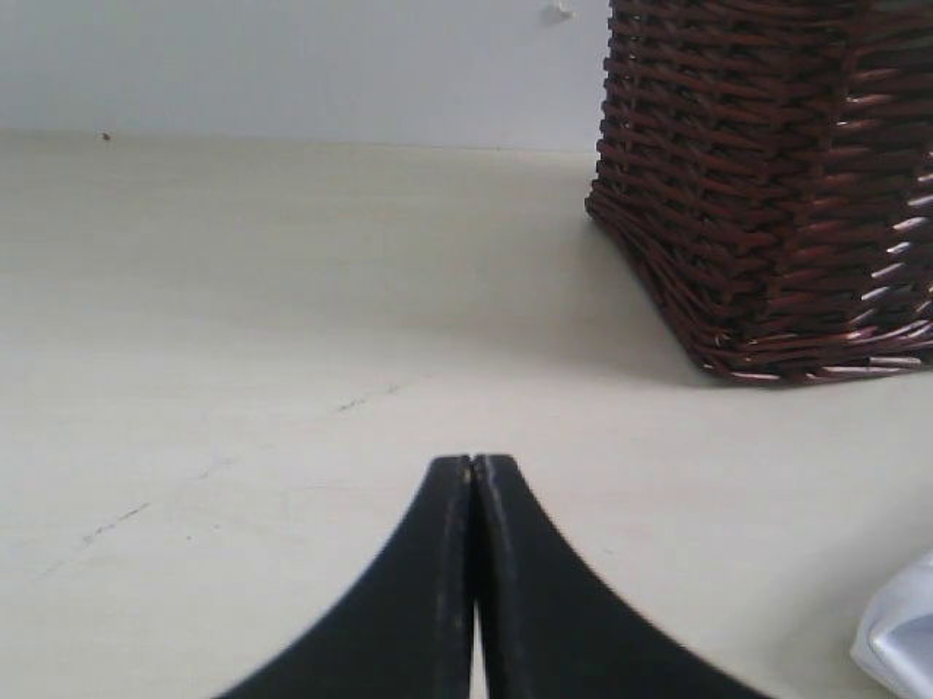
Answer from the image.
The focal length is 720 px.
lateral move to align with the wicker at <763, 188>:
14.6 cm right
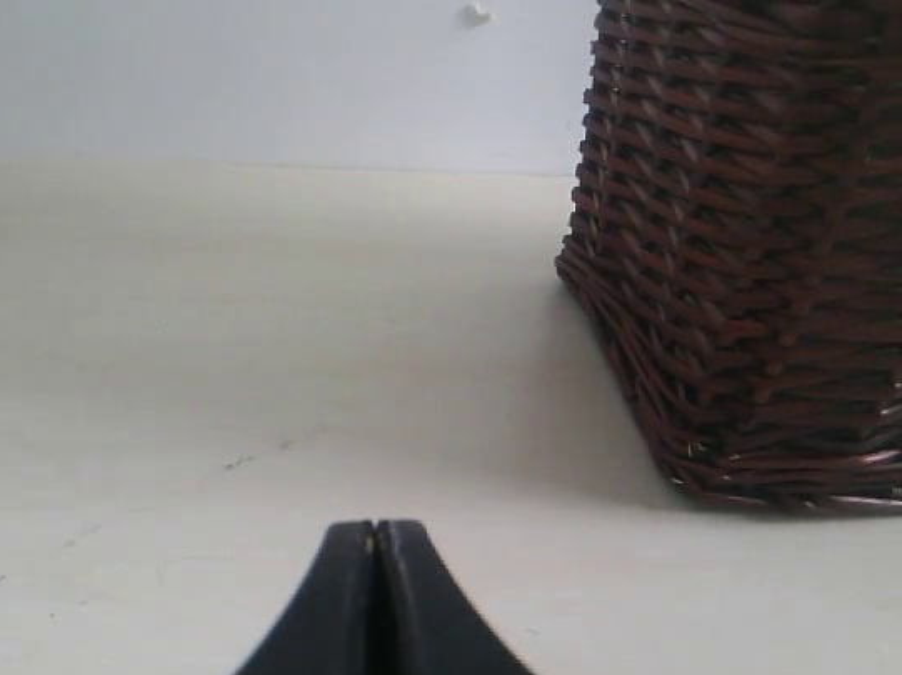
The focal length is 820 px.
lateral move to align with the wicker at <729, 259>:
15.2 cm right
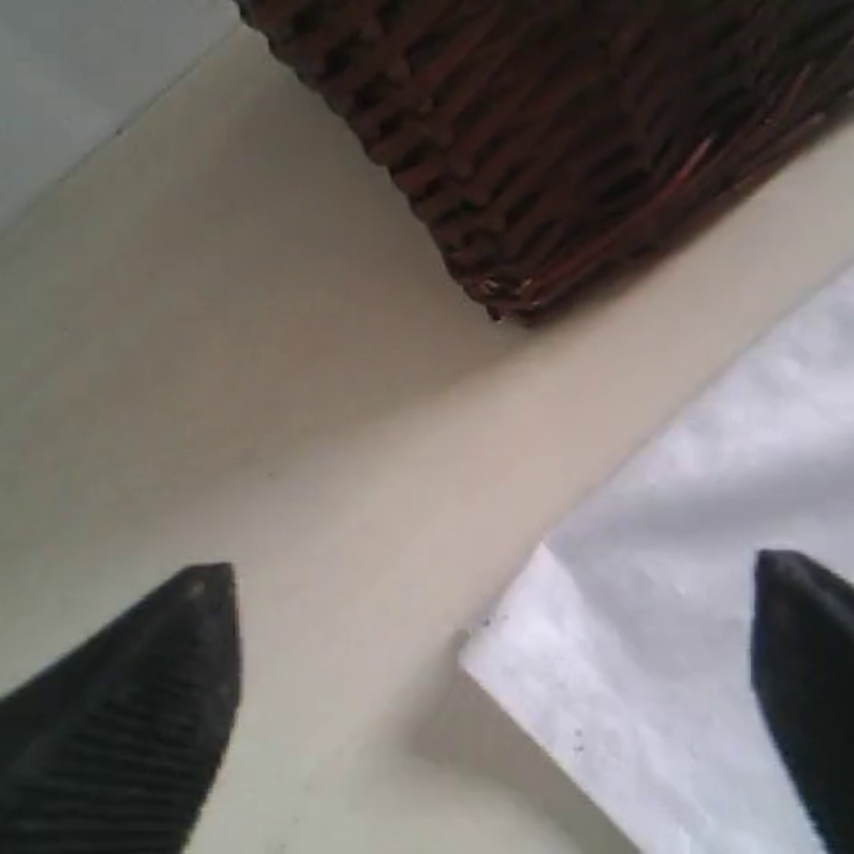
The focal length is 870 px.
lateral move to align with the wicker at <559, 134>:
1.9 cm right
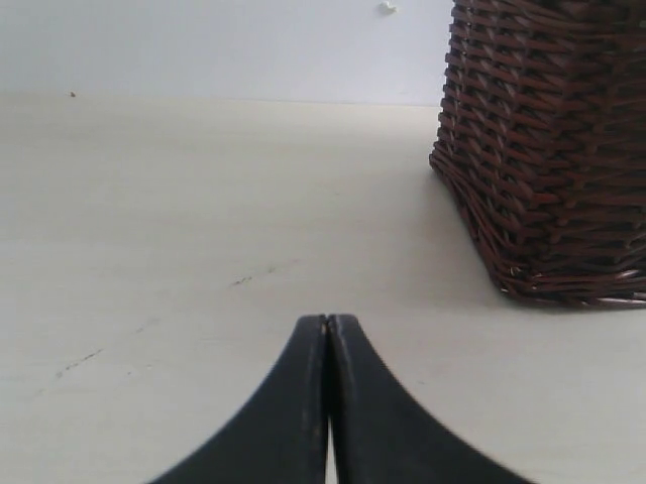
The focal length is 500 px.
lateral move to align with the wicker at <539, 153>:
14.9 cm right
